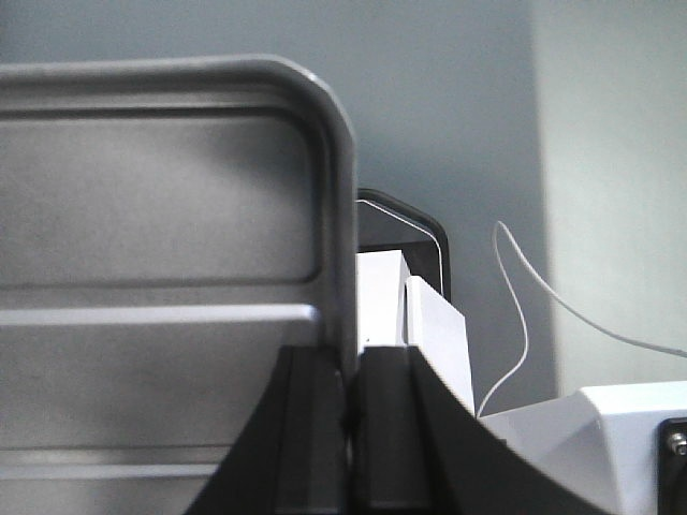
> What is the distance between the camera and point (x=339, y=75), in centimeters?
110.9 centimeters
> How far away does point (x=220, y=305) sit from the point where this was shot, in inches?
4.5 inches
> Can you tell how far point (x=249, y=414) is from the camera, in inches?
4.9 inches
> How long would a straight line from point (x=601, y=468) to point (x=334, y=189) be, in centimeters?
30.4 centimeters
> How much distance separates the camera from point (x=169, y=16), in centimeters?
123.2 centimeters
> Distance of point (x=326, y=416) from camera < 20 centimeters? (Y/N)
Y
